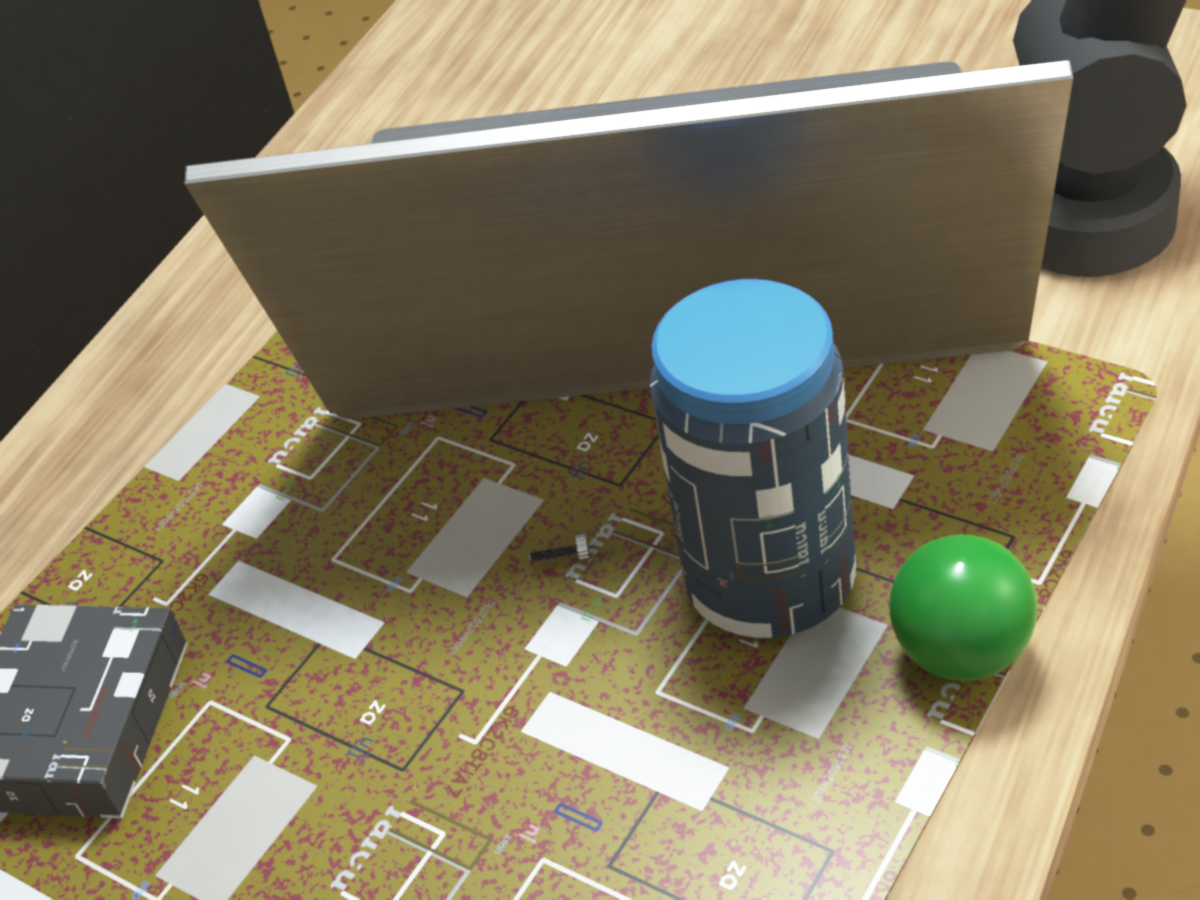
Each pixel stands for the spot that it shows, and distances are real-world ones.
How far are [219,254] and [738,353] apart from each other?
0.42 meters

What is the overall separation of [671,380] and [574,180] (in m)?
0.09

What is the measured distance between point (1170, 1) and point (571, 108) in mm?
346

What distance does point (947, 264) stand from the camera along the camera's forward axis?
764 millimetres

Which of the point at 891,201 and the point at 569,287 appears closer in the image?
the point at 891,201

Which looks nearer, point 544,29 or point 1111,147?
point 1111,147

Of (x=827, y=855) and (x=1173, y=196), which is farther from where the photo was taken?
(x=1173, y=196)

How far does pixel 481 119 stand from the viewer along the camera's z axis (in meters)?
1.01

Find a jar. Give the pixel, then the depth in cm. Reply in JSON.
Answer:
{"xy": [756, 456], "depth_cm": 66.0}

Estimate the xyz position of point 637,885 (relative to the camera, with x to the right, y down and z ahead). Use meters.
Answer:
(0.014, 0.162, 0.671)

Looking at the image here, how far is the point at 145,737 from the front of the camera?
2.446ft

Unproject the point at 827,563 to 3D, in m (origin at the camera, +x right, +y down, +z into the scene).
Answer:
(0.090, 0.045, 0.716)

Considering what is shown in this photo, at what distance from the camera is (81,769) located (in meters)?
0.71

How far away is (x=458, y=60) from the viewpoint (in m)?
1.08

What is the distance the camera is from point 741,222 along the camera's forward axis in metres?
0.73

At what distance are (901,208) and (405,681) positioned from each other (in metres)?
0.28

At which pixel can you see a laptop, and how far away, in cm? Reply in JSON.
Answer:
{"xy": [647, 228], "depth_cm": 72.7}

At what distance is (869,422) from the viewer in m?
0.82

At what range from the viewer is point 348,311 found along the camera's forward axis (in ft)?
2.55
